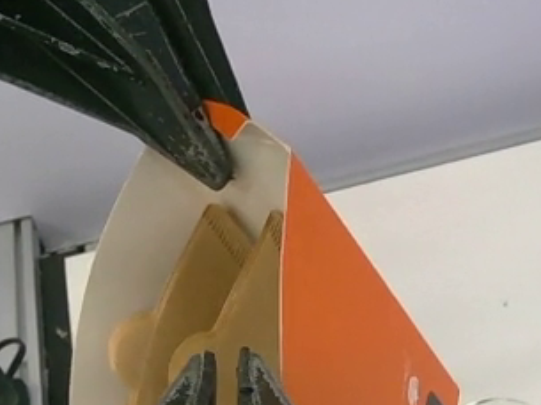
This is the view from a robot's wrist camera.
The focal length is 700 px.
Please report the distance between the lens and the point at <407, 350>. Roughly is fine. Answer: The camera is 209 mm from the point at <407, 350>.
what is distance of the point at <534, 309> to the camera
Roughly is fine. Answer: Around 604 mm.
does the point at <201, 127> sit further than 80 mm away from the lens Answer: Yes
How far away does the point at <20, 142> sit from the point where this was shot? Roughly is fine. Answer: 685 mm.
Is the point at <352, 373> more remote from the camera than the point at <360, 182>? Answer: No
Looking at this photo, what's the depth of the point at <9, 2>? Roughly is fine. Answer: 162 mm from the camera.
